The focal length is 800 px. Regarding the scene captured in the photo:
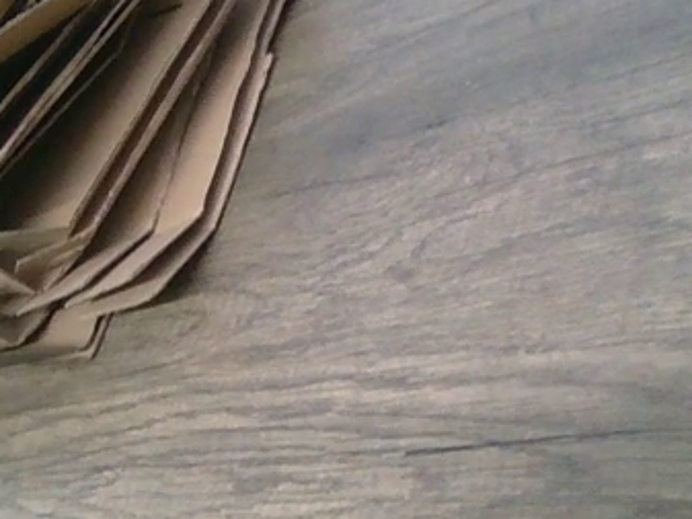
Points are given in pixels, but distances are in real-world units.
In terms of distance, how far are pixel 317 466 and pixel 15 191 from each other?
0.320 meters

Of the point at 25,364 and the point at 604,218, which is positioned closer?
the point at 604,218

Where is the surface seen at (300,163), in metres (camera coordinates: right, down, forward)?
(-0.022, -0.047, 0.398)

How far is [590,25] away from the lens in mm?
337

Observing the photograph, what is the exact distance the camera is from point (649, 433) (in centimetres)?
21.8

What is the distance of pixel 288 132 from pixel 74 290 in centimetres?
13.4

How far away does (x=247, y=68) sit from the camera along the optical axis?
0.463 m

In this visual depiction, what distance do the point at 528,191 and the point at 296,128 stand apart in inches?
6.19

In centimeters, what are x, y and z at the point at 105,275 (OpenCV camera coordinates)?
(-11.6, 0.8, 38.8)

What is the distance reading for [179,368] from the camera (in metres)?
0.353

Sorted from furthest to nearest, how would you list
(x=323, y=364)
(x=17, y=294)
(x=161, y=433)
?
(x=17, y=294) > (x=161, y=433) > (x=323, y=364)

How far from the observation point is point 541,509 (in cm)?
22.2

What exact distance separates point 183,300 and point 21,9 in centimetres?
24.5

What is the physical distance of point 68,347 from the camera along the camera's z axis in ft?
1.306

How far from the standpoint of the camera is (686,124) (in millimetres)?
277

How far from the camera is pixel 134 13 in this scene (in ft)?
1.741

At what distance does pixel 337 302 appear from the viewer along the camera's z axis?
0.321 metres

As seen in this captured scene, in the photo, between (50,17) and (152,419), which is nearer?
(152,419)

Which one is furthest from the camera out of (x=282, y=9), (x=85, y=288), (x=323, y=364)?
(x=282, y=9)

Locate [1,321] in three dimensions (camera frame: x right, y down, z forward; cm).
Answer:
(-18.6, 3.3, 42.8)

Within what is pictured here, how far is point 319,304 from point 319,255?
0.092ft

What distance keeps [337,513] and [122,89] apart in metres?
0.343

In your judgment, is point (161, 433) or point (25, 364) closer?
point (161, 433)
